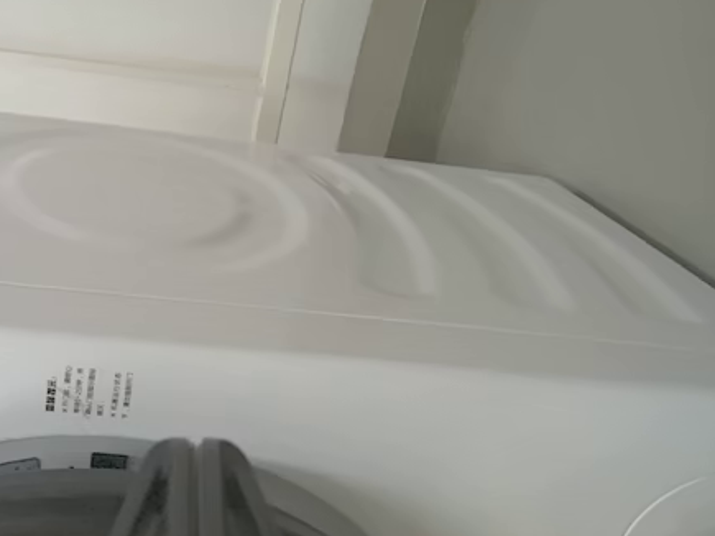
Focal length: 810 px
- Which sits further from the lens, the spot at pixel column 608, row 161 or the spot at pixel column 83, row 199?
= spot at pixel column 608, row 161
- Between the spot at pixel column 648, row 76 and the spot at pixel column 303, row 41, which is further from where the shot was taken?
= spot at pixel column 303, row 41
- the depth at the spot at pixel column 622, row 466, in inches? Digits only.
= 19.1
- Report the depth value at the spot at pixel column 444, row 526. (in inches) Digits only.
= 18.7
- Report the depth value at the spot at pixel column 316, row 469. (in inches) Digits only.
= 17.2
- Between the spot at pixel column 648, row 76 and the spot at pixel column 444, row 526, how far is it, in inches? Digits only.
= 18.2
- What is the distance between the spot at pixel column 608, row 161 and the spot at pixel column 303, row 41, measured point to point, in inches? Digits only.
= 20.6
